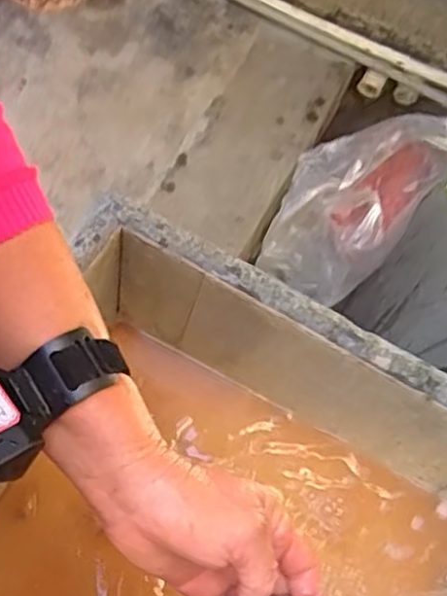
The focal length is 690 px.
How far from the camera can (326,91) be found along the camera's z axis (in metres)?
1.701

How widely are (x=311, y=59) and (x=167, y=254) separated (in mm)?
1237

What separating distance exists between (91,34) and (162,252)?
4.073 feet

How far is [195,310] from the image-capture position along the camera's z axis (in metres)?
0.660

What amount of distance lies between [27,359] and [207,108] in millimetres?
1370

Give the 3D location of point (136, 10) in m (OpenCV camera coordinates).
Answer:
(-0.221, -0.659, 1.774)

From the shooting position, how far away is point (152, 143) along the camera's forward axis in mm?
1612

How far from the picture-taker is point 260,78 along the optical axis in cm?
169.4

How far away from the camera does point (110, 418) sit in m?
0.350

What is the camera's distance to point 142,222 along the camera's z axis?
23.85 inches

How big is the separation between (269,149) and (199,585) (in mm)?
1324

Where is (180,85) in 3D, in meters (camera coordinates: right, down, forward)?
(-0.111, -0.465, 1.687)

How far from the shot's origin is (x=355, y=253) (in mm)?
1555

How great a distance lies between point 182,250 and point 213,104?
111.7 centimetres

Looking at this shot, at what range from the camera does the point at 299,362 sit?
0.645 m

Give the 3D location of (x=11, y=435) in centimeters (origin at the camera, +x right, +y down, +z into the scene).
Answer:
(-10.5, 6.7, 32.3)

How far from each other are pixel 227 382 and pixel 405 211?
95.5 cm

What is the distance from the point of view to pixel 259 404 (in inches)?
28.83
